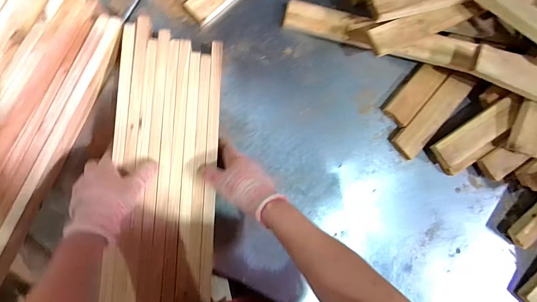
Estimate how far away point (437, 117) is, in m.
0.614
